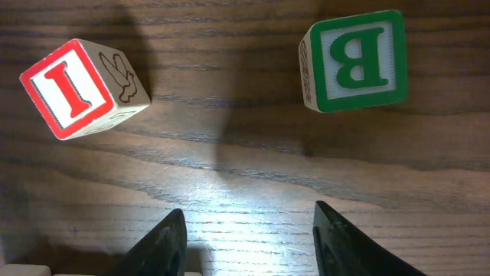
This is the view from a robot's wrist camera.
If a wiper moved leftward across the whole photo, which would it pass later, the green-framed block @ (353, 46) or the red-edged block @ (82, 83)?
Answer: the red-edged block
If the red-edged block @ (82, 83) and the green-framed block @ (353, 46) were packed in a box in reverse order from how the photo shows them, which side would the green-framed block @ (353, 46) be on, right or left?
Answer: left
